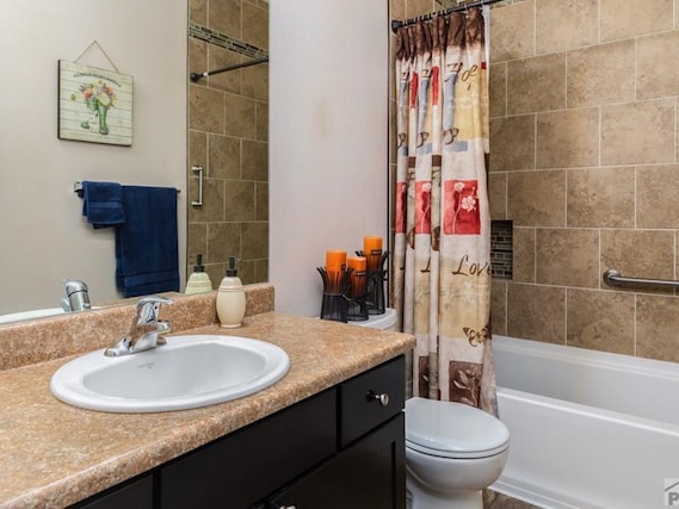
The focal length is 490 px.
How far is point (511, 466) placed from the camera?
6.71ft

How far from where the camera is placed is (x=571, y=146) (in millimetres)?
2567

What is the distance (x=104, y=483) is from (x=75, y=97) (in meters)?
0.90

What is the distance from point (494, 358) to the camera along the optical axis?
2724mm

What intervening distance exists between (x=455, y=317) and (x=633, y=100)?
1.42m

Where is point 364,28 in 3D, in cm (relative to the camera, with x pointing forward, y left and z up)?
(218, -11, 101)

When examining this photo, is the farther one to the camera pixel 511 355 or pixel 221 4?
pixel 511 355

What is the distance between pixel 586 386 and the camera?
8.07 feet

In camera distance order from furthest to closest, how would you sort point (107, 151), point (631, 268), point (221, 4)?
point (631, 268) → point (221, 4) → point (107, 151)

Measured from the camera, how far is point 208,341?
1.19m

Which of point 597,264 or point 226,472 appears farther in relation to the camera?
point 597,264

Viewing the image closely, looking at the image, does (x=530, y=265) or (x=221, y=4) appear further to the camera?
(x=530, y=265)

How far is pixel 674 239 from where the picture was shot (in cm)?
233

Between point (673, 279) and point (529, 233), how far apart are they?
2.25 feet

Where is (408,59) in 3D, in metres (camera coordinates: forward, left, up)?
(2.24, -0.31, 0.89)

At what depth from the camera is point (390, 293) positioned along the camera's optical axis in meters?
2.36

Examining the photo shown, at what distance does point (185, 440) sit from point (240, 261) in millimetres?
891

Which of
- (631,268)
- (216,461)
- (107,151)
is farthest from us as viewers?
(631,268)

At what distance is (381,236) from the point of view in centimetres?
236

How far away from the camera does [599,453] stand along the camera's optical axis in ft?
6.02

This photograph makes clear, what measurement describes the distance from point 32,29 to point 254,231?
0.79 metres

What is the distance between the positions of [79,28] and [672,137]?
246 centimetres

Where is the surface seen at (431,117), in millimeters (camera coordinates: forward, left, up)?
(2144, -400, 598)
